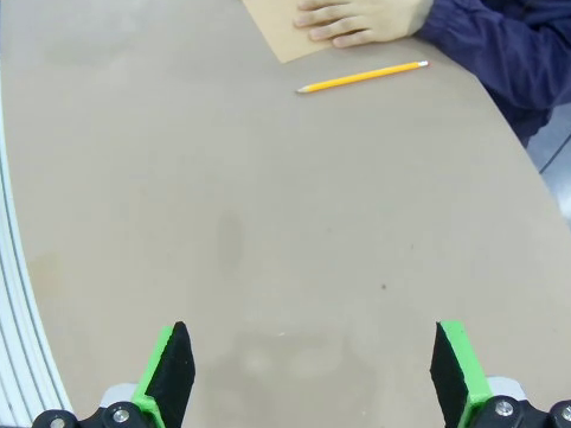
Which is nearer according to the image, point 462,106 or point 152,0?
point 462,106

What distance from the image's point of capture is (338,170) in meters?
0.459

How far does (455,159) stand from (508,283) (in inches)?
6.14

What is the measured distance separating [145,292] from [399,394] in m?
0.270

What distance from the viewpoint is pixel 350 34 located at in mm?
506

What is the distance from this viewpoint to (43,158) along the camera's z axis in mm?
450

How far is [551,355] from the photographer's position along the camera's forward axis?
0.399m

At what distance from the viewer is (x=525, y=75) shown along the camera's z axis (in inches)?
19.10

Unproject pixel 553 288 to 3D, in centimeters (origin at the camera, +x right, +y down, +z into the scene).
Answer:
(30.8, 8.7, 42.4)

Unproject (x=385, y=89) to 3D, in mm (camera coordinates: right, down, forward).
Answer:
(120, -151, 497)

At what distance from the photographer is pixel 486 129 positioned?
48.7 centimetres

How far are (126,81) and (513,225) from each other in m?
0.493

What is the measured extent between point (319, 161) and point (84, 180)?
26.2 centimetres

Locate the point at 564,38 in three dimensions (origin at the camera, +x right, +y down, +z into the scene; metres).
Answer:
(0.369, -0.237, 0.456)

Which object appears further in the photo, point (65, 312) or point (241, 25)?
point (241, 25)

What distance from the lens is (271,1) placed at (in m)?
0.537

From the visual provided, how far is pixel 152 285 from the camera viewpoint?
0.411 meters

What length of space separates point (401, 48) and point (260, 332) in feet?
1.287

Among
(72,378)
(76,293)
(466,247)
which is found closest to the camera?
(72,378)

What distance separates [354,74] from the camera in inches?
19.78

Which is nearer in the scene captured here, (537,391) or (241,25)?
(537,391)

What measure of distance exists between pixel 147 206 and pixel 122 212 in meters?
0.028

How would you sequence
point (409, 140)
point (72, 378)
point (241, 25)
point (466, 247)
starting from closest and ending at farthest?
point (72, 378) → point (466, 247) → point (409, 140) → point (241, 25)
